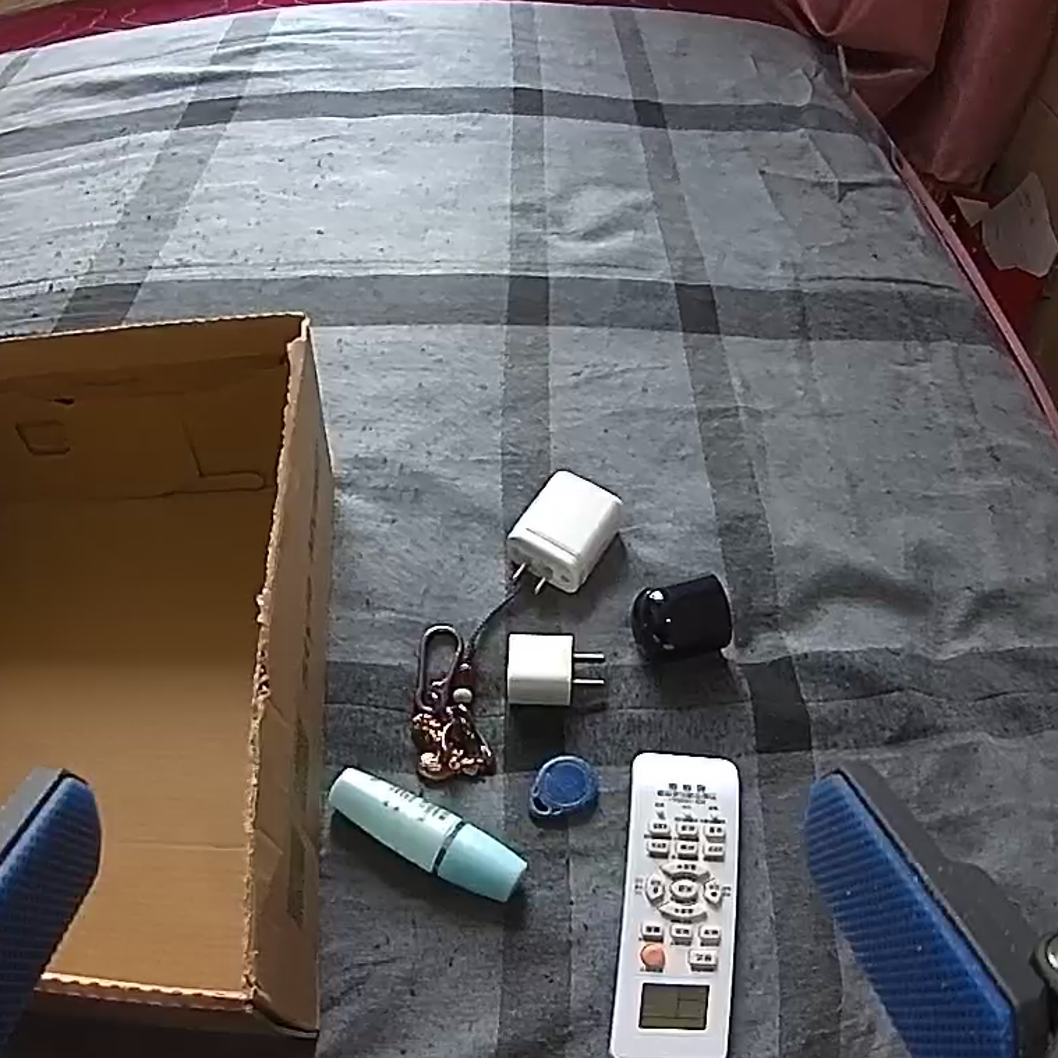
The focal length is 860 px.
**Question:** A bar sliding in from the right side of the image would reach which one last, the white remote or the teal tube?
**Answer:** the teal tube

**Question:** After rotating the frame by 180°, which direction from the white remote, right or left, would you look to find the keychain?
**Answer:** right

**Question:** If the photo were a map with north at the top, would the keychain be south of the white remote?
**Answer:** no

